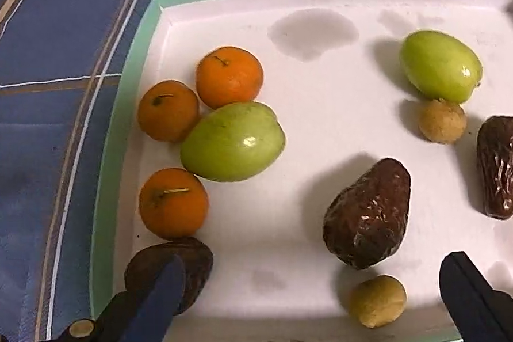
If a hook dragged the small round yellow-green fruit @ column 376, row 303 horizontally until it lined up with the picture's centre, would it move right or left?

left

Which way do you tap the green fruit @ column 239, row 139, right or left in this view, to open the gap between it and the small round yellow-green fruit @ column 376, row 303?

left

